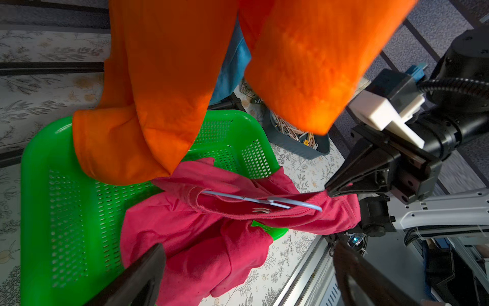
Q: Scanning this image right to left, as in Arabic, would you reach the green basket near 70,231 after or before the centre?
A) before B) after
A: B
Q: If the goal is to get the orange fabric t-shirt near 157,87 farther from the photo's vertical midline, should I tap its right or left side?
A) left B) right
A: B
